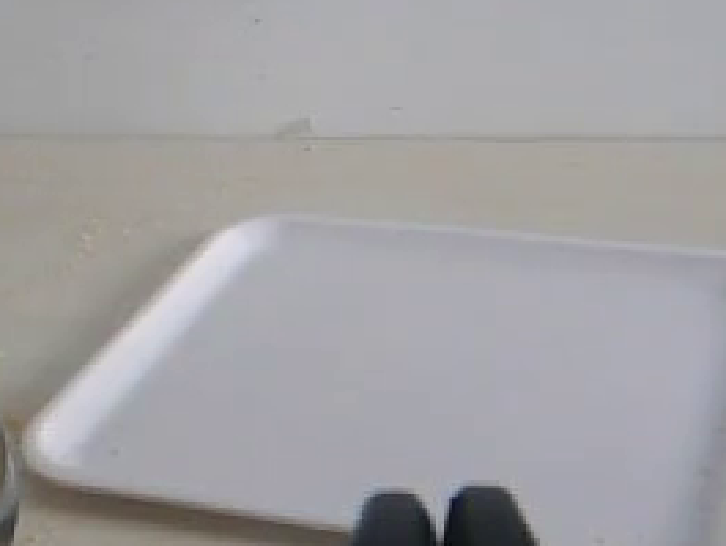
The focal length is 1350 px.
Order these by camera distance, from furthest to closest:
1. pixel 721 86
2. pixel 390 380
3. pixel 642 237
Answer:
pixel 721 86, pixel 642 237, pixel 390 380

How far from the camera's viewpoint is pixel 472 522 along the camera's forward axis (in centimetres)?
10.8

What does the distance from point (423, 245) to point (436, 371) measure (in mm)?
97

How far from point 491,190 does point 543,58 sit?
78 mm

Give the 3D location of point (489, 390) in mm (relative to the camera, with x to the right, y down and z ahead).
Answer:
(47, 44, 500)

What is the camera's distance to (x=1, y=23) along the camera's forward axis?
73.5 cm

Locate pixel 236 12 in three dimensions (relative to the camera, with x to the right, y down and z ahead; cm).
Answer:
(-6.5, -13.5, 69.9)

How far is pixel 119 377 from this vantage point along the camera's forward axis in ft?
1.739

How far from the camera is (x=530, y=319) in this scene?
0.539 meters

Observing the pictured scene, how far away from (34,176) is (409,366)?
0.286 meters

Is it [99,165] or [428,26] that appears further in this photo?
[99,165]

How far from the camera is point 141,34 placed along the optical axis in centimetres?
71.9

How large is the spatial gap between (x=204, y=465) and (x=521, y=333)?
13.6 cm

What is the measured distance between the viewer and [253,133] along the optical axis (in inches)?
28.95

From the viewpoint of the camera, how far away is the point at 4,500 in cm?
37.3

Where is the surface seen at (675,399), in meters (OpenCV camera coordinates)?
(0.113, 0.046, 0.484)

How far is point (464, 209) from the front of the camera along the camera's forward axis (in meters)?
0.635

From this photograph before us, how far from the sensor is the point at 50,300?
23.62 inches

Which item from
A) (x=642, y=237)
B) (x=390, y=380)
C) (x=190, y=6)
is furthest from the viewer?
(x=190, y=6)

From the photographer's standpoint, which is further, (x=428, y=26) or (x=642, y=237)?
(x=428, y=26)

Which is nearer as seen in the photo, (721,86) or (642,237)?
(642,237)

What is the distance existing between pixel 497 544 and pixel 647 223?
515 millimetres

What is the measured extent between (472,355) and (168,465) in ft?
0.401
